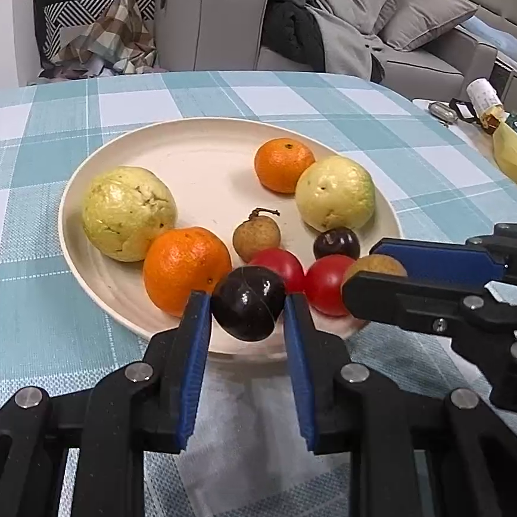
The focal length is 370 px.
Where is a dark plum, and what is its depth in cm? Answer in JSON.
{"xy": [336, 243], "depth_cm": 18.9}
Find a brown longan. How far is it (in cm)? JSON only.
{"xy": [376, 264], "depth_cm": 13.8}
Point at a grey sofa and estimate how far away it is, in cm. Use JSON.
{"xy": [416, 75], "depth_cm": 117.7}
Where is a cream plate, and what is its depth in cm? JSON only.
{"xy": [197, 149], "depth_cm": 27.1}
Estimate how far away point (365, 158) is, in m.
0.323
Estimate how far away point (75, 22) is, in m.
1.263
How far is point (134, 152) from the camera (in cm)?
24.5
